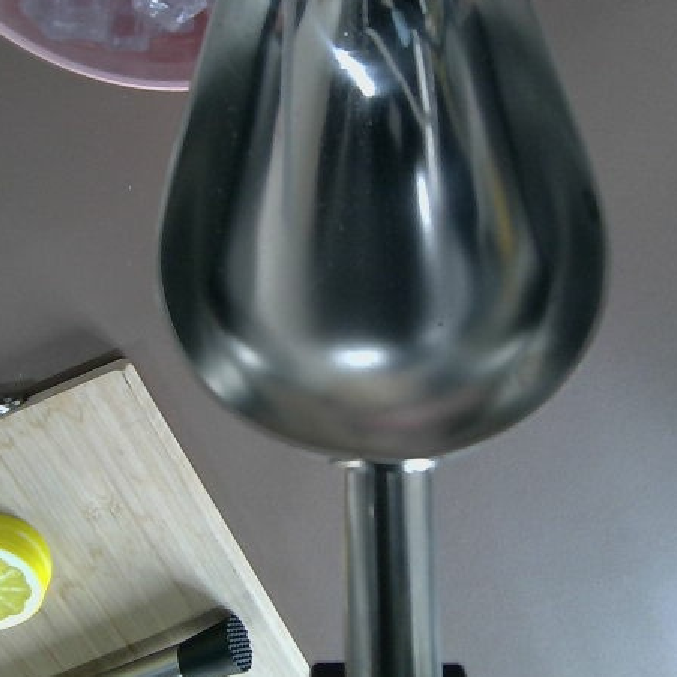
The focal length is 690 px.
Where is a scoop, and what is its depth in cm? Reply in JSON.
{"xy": [383, 243], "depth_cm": 11.3}
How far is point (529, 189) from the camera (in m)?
0.13
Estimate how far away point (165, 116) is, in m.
0.33
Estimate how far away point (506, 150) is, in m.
0.12
